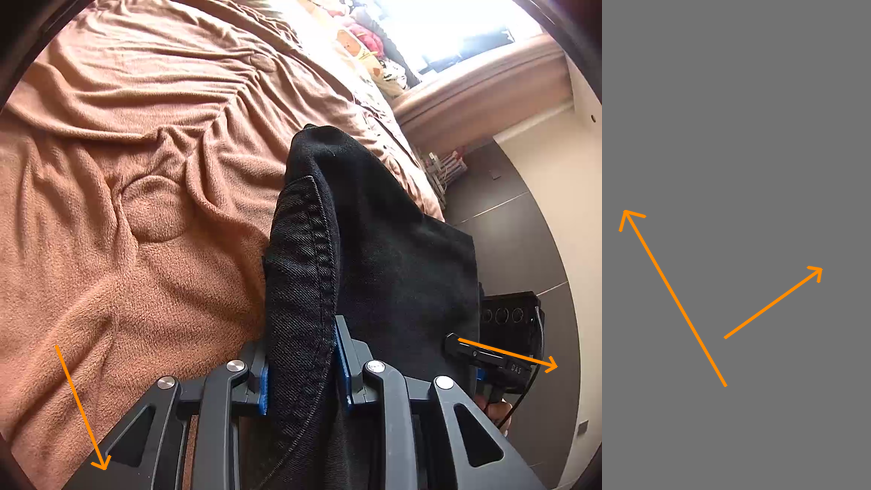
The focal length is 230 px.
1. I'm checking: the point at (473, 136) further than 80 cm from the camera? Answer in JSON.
{"estimate": true}
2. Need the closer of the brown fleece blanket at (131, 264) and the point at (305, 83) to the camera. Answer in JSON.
{"estimate": "brown fleece blanket at (131, 264)"}
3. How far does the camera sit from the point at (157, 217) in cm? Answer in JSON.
{"estimate_cm": 13}
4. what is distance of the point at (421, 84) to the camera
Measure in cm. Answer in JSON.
{"estimate_cm": 109}
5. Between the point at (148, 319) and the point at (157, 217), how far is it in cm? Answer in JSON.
{"estimate_cm": 6}
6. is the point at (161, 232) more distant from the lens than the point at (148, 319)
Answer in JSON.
{"estimate": true}
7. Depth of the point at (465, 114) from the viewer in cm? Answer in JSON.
{"estimate_cm": 109}
